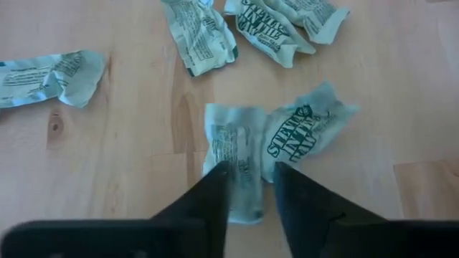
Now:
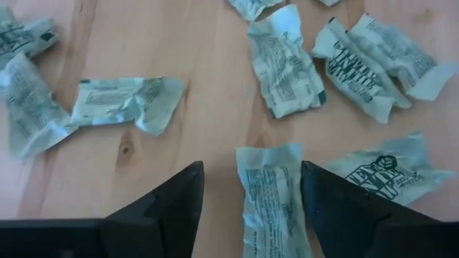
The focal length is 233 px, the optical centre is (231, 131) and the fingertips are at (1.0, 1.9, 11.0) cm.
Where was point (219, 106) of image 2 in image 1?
[142, 73]
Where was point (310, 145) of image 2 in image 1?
[230, 97]
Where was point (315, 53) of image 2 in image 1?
[226, 11]
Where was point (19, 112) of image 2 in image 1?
out of view
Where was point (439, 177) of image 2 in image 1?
[349, 113]
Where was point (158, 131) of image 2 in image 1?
[83, 103]
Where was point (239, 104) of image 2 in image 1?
[160, 69]
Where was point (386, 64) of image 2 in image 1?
[291, 15]
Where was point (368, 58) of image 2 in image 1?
[275, 11]
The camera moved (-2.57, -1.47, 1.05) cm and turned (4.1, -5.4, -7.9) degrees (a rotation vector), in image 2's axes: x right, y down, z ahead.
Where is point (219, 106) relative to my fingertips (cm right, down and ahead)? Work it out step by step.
Match in image 1: (142, 73)
Lens distortion: small
With the camera's turn undone = (142, 73) rotated by (-4.1, 5.4, 7.9) degrees = (175, 82)
Shift in x = 175 − 219 = -44 px
Pixels from centre = 175 − 231 = -56 px
Depth = (focal length × move right − pixels from centre × move ahead) ÷ shift = (233 × (-2.57) − (-56) × 1.05) ÷ (-44) = (-598.81 − (-58.8)) ÷ (-44) = -540.01 ÷ (-44) = 12.3 cm
Right of the camera = (x − centre x) × depth ÷ focal length = (219 − 231) × 12.3 ÷ 233 = -0.6 cm
Down from the camera = (y − centre y) × depth ÷ focal length = (106 − 131) × 12.3 ÷ 233 = -1.3 cm
From the fingertips = (right, down, depth) − fingertips = (-0.6, -1.3, 12.3) − (1.0, 1.9, 11.0) = (-1.6, -3.2, 1.3) cm
Between the fingers? no
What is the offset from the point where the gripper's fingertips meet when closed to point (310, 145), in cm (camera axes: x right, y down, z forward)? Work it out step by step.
Match in image 1: (230, 97)
Lens distortion: small
With the camera's turn undone = (230, 97) rotated by (-4.1, 5.4, 7.9) degrees = (255, 115)
Shift in x = 255 − 310 = -55 px
Pixels from centre = 255 − 231 = 24 px
Depth = (focal length × move right − pixels from centre × move ahead) ÷ shift = (233 × (-2.57) − 24 × 1.05) ÷ (-55) = (-598.81 − 25.2) ÷ (-55) = -624.01 ÷ (-55) = 11.3 cm
Right of the camera = (x − centre x) × depth ÷ focal length = (310 − 231) × 11.3 ÷ 233 = 3.8 cm
Down from the camera = (y − centre y) × depth ÷ focal length = (145 − 131) × 11.3 ÷ 233 = 0.7 cm
From the fingertips = (right, down, depth) − fingertips = (3.8, 0.7, 11.3) − (1.0, 1.9, 11.0) = (2.8, -1.2, 0.3) cm
Between the fingers? maybe
